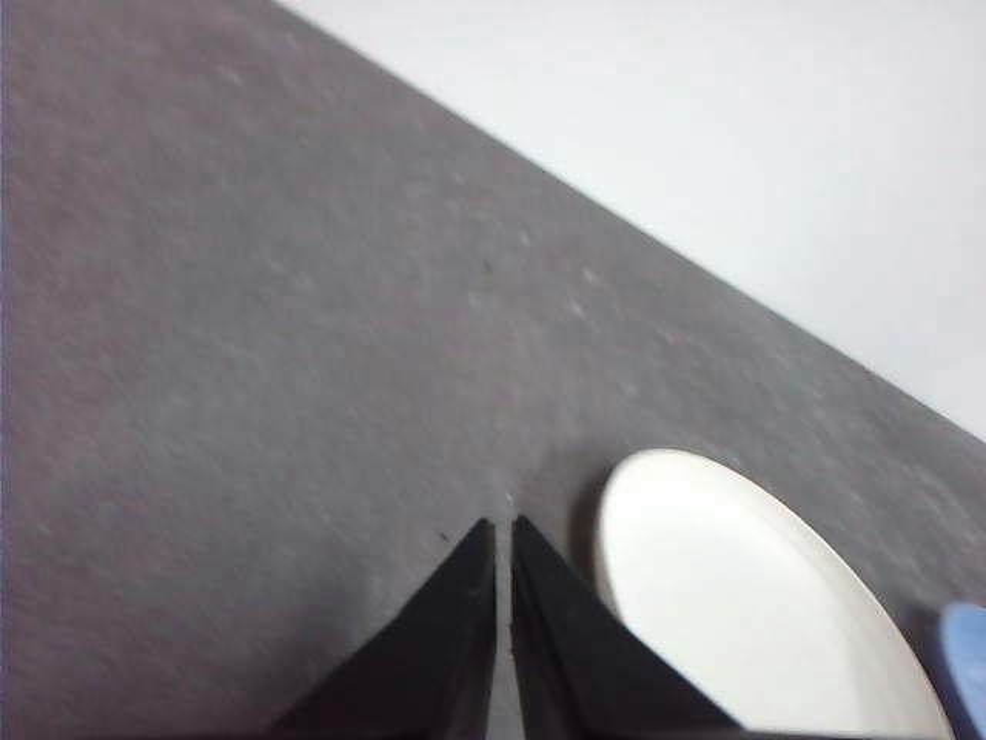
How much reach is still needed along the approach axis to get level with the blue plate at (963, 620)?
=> 0.252 meters
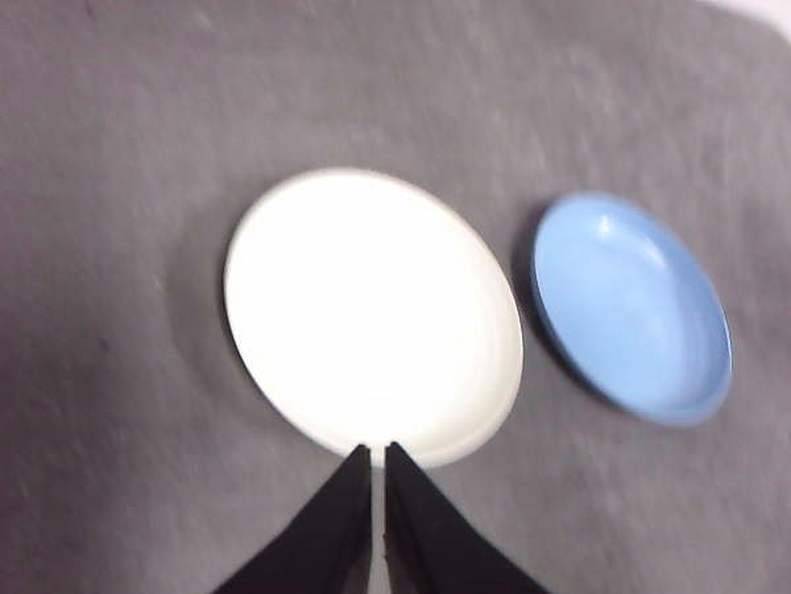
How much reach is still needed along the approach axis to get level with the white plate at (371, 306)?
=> 0.266 meters
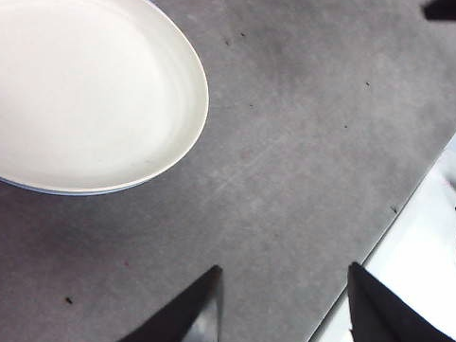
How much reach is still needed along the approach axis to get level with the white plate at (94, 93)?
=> 0.229 meters
